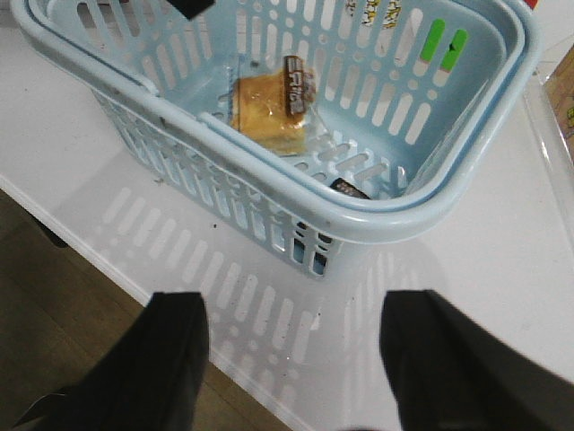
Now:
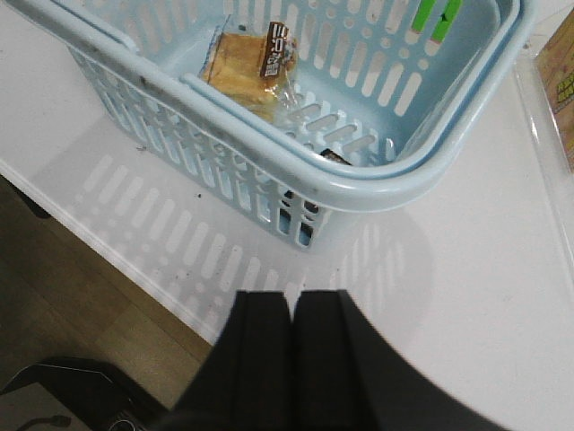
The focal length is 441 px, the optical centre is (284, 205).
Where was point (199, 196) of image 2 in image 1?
[215, 226]
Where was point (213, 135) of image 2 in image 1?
[229, 170]
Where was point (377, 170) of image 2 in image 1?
[389, 202]
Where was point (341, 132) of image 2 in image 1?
[352, 161]
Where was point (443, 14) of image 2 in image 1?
[451, 45]
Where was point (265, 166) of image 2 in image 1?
[279, 200]
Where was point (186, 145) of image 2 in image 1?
[202, 177]
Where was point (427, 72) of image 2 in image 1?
[436, 102]
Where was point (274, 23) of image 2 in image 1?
[289, 57]
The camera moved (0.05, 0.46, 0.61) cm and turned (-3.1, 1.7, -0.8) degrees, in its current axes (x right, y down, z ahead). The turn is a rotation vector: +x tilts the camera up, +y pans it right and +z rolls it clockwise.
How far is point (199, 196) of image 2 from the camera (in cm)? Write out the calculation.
Same point in image 1: (215, 226)
Lens distortion: small
With the camera's turn undone = (215, 226) rotated by (3.1, -1.7, 0.8) degrees = (201, 201)
Shift in y = 201 - 196 = 5 px, too small to triangulate
Depth ≈ 40.8 cm
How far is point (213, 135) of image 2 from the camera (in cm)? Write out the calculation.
Same point in image 1: (229, 170)
Lens distortion: small
With the camera's turn undone = (229, 170) rotated by (3.1, -1.7, 0.8) degrees = (216, 145)
Shift in y = 145 - 135 = 10 px
Pixels from centre = 145 - 205 = -60 px
Depth = (focal length * move down - pixels from centre * move ahead) / shift = (441 * 0.46 - (-60) * 0.61) / 10 = (202.86 - (-36.6)) / 10 = 239.46 / 10 = 23.9 cm
